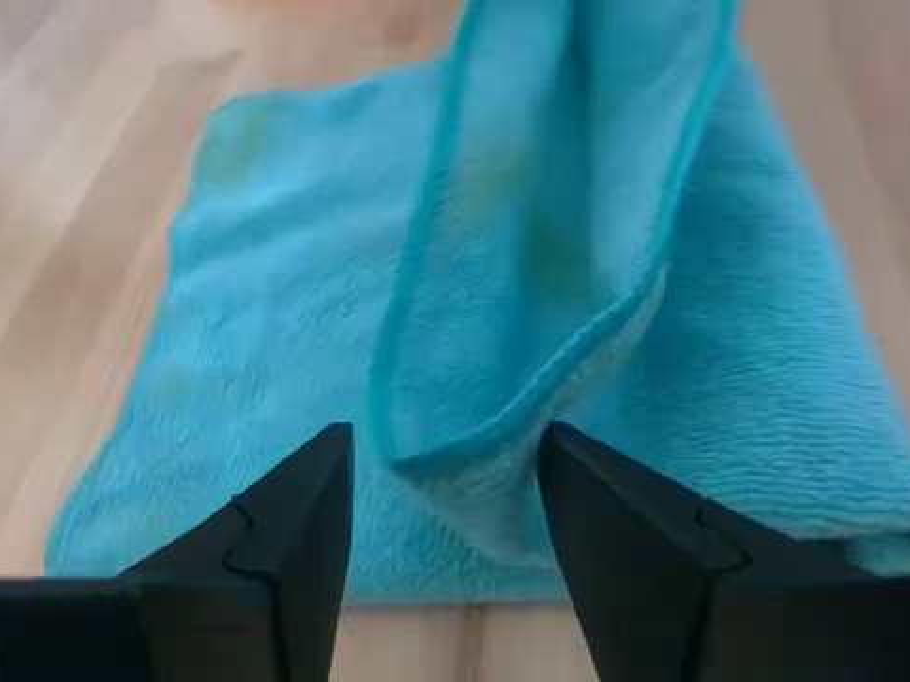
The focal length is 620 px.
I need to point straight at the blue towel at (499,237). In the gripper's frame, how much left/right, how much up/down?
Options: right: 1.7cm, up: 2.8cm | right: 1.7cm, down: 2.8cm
right: 1.7cm, up: 2.8cm
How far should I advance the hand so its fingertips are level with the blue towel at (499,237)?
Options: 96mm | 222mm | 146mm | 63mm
63mm
